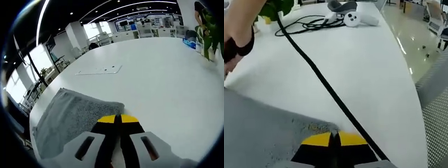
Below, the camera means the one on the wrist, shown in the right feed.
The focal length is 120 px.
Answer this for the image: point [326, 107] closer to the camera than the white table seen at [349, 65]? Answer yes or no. Yes
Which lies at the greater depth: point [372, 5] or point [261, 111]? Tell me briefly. In this photo, of point [372, 5] and point [261, 111], the more distant one is point [372, 5].
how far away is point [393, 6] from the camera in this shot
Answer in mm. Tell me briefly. From the viewpoint of this photo, point [393, 6] is 4622 mm away.
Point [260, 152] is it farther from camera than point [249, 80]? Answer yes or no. No
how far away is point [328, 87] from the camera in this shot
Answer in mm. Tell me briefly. From the viewpoint of this photo, point [328, 87] is 192 mm away.
